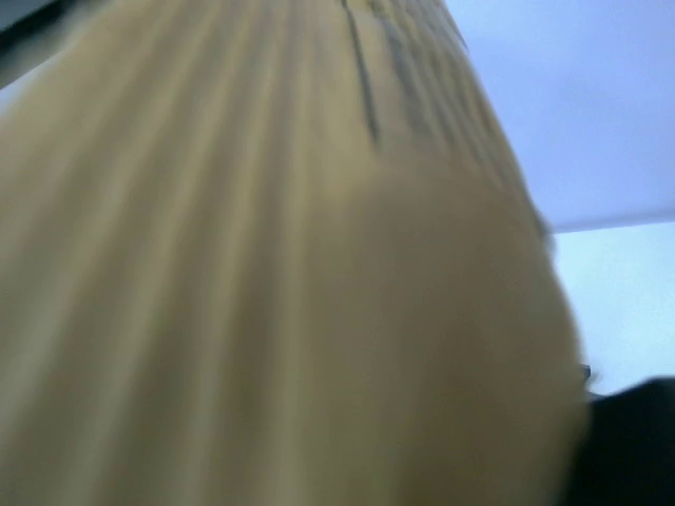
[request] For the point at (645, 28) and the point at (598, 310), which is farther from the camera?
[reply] point at (598, 310)
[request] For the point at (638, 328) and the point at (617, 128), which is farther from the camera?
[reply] point at (617, 128)
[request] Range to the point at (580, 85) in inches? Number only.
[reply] 25.7
